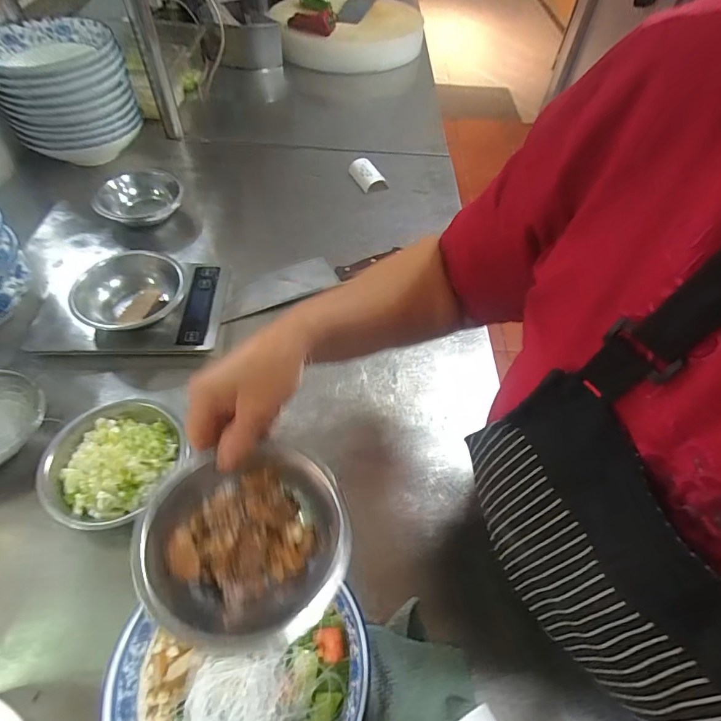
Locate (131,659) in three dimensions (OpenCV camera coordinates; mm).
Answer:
(-158, 207, 302)

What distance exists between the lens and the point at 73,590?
393mm

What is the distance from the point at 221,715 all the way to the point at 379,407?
0.317 metres

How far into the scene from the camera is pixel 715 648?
0.574ft

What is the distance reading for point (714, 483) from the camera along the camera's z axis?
6.98 inches

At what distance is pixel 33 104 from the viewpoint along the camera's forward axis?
27.15 inches

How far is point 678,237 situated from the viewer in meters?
0.182

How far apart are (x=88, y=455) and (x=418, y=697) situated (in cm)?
35.8

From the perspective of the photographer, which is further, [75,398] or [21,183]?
[21,183]

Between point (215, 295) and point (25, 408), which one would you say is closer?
point (25, 408)

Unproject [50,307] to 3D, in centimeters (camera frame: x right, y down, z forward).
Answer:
(-42.7, -7.2, 60.0)

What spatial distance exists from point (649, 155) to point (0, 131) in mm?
914

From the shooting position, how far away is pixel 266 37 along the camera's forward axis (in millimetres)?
1076

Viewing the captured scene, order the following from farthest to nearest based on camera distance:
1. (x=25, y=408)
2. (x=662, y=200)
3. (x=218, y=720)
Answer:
1. (x=25, y=408)
2. (x=218, y=720)
3. (x=662, y=200)

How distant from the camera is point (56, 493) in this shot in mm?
406

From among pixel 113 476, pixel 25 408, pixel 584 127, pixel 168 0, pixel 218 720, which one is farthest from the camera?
pixel 168 0

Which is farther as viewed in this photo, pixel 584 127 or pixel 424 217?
pixel 424 217

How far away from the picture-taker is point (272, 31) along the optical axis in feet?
3.545

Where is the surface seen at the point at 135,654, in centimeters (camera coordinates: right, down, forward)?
(-15.8, 20.6, 30.4)

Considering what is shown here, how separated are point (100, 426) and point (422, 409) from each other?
34.9 centimetres

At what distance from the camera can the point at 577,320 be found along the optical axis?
0.223 meters

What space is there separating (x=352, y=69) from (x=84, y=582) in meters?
1.269

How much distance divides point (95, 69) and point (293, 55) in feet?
1.897
